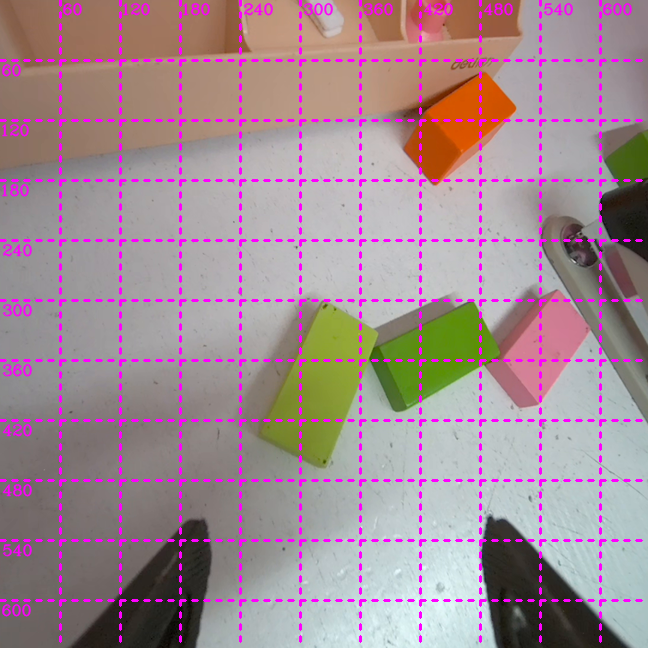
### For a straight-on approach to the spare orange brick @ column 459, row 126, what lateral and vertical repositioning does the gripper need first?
Move 6.2 cm right and 7.8 cm up to align with the spare orange brick @ column 459, row 126.

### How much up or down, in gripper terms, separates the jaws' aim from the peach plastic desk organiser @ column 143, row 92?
Target offset 9.2 cm up.

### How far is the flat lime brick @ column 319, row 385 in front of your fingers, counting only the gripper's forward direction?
7.3 cm from the fingertips.

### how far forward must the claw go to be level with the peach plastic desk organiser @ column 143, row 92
Looks like 11.3 cm.

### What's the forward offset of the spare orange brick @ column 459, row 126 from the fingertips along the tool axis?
Something like 17.2 cm.

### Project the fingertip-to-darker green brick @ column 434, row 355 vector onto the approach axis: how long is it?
Looks like 9.5 cm.

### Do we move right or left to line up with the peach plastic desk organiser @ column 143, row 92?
That's left.

